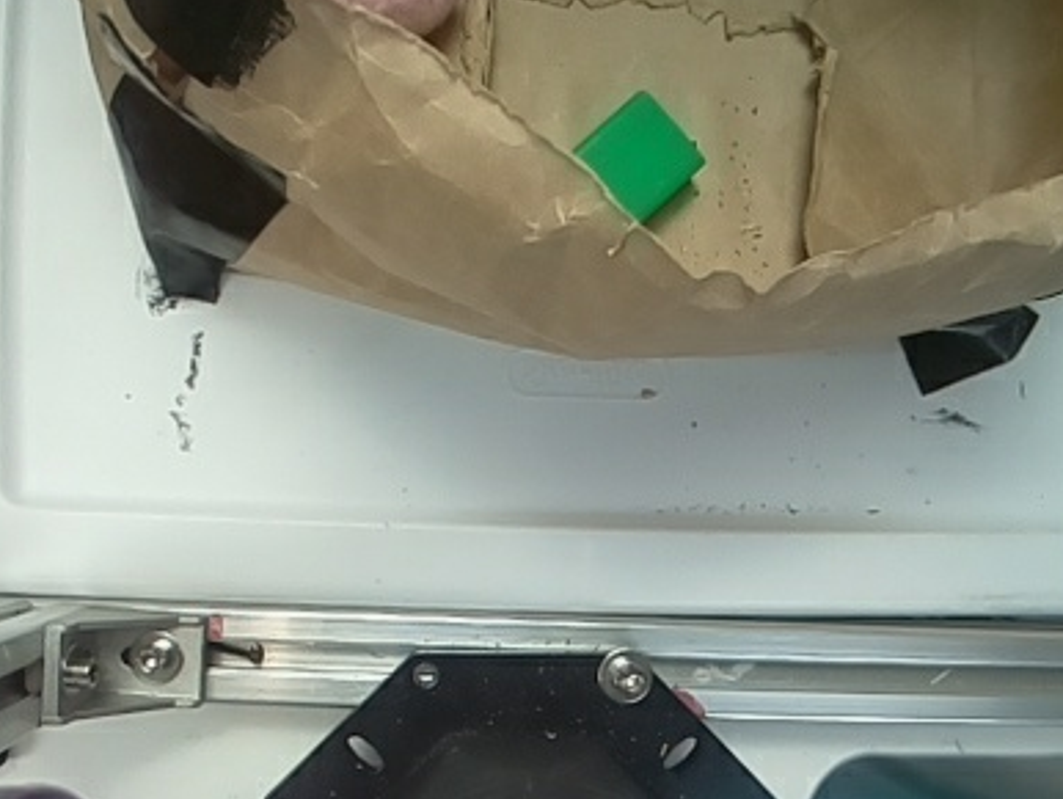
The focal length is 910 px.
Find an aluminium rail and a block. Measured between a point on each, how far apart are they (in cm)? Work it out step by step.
Aluminium rail: at (700, 670), depth ~ 28.6 cm
Block: at (643, 150), depth ~ 26.9 cm
Gap in the image plane ~ 16.0 cm
Depth gap = 28.6 - 26.9 = 1.7 cm
Straight-line distance = sqrt(gap in the image plane**2 + depth gap**2) = sqrt(16.0**2 + 1.7**2) = 16.1 cm
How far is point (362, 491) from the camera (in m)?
0.287
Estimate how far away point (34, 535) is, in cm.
28.5
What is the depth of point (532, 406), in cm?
28.8
